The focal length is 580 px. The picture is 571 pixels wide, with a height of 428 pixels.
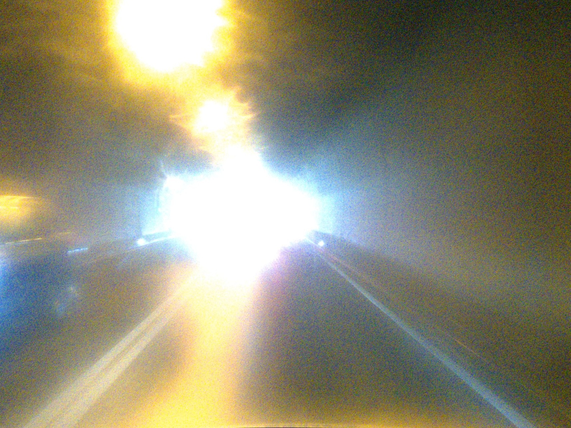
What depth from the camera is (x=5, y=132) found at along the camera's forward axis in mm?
14375

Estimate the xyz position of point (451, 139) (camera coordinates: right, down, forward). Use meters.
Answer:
(3.31, -1.41, 11.48)

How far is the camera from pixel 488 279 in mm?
9167

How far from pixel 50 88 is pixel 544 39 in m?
13.2

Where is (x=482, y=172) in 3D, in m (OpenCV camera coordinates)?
(3.36, -0.68, 9.84)

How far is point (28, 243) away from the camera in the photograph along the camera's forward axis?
660 centimetres

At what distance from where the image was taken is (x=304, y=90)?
18.0 metres

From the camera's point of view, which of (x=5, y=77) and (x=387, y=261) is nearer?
(x=5, y=77)

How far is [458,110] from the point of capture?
1079 centimetres

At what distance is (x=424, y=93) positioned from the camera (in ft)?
41.1

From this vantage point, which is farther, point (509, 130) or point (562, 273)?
point (509, 130)

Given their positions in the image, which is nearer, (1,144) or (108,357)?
(108,357)

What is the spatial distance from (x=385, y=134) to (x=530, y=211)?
9142 millimetres

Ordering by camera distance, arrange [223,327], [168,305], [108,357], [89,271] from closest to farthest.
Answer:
[108,357] < [223,327] < [89,271] < [168,305]

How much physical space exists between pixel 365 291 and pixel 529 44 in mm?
5357

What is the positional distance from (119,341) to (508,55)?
6.52m

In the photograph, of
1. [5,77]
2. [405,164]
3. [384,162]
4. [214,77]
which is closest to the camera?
[5,77]

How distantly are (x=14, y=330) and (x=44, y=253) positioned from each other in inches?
40.0

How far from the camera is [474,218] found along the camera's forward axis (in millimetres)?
10415

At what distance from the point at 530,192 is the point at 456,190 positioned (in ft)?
10.3

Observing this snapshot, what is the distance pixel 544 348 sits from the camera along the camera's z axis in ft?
19.1

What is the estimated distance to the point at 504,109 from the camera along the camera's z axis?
348 inches

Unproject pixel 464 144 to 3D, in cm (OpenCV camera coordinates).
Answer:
(333, -122, 1071)
